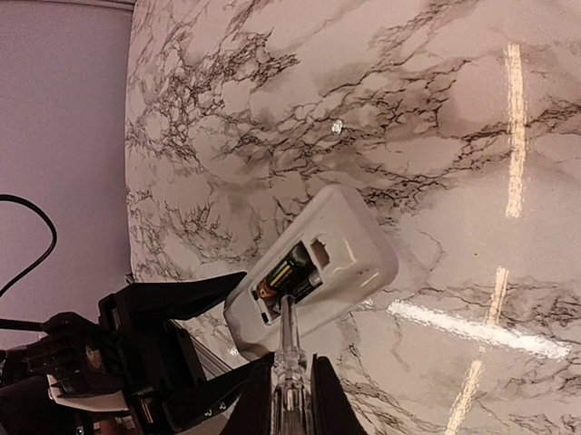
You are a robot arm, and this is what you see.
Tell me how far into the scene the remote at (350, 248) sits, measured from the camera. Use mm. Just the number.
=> 116
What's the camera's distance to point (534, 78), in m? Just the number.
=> 0.132
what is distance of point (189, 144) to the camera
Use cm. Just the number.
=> 42.0
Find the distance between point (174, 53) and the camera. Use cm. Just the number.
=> 43.5
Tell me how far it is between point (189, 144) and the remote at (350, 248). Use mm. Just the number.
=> 361
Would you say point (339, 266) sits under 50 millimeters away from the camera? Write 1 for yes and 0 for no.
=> 0
